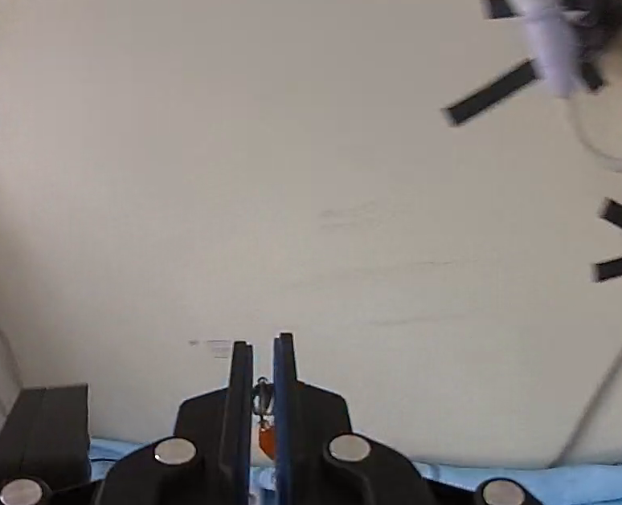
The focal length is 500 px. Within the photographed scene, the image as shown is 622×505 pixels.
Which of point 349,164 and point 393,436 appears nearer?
point 349,164

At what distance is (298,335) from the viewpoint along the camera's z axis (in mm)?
515

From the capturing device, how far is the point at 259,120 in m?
0.444

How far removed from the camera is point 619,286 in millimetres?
363

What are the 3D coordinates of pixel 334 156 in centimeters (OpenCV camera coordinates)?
(2.2, -8.5, 42.9)

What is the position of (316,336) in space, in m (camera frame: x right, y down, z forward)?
(0.006, 0.087, 0.506)

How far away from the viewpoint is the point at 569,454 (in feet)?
1.406

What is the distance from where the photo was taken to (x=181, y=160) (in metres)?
0.493

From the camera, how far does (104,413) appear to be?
0.725 m

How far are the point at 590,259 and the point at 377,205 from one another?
0.638ft

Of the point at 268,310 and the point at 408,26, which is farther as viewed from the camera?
the point at 268,310

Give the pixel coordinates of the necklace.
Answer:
(263,426)

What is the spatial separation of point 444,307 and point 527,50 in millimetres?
233

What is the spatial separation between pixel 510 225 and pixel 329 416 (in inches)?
13.45

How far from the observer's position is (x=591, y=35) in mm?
278

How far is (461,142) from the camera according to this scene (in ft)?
1.246

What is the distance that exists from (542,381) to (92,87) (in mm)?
570

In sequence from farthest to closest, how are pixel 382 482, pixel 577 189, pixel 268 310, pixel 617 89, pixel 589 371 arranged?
1. pixel 268 310
2. pixel 589 371
3. pixel 577 189
4. pixel 617 89
5. pixel 382 482
